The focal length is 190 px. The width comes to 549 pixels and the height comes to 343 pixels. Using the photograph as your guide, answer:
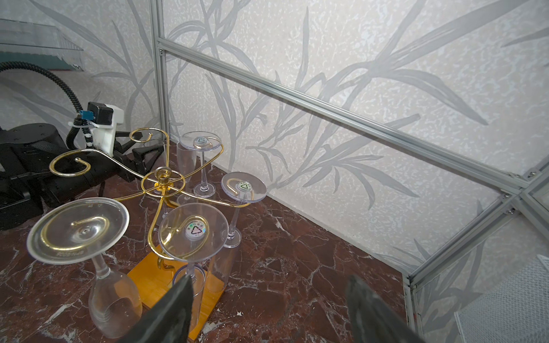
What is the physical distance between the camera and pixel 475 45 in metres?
0.416

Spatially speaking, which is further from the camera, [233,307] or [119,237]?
[233,307]

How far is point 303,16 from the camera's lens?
536mm

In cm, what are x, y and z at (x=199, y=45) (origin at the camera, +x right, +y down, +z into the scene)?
(-25.4, -44.5, 71.8)

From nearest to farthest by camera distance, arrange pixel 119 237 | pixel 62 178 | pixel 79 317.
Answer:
pixel 119 237 → pixel 62 178 → pixel 79 317

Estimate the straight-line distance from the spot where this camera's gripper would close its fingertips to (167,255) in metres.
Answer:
0.147

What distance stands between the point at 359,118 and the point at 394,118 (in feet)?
0.317

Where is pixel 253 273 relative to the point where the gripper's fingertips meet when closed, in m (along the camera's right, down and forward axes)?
(-0.039, 0.214, 0.448)

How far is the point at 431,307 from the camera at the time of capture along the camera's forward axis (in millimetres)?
581

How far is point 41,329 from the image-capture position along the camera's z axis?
1.202 ft

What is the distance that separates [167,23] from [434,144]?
97.1 centimetres

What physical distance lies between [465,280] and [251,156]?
2.468ft

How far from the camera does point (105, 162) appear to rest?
0.386 meters

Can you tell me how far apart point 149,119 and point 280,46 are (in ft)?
2.200

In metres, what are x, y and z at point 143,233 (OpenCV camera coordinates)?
(-0.358, 0.164, 0.556)

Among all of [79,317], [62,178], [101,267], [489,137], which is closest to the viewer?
[101,267]

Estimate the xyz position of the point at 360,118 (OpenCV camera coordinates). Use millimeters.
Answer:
(263, -143, 541)

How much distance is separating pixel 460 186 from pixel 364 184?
23.7 centimetres

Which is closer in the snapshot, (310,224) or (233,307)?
(233,307)

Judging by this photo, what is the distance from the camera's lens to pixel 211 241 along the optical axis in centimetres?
20.7

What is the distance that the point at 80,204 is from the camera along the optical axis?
0.649 feet

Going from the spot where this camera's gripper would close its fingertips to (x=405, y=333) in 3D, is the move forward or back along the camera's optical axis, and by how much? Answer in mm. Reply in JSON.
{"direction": "back", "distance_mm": 34}

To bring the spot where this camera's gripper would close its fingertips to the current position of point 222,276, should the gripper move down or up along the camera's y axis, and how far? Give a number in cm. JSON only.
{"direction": "down", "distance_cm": 14.9}

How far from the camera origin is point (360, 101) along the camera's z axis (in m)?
0.558

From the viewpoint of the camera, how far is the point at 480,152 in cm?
48.0

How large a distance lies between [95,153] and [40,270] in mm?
305

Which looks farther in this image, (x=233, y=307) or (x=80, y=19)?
(x=80, y=19)
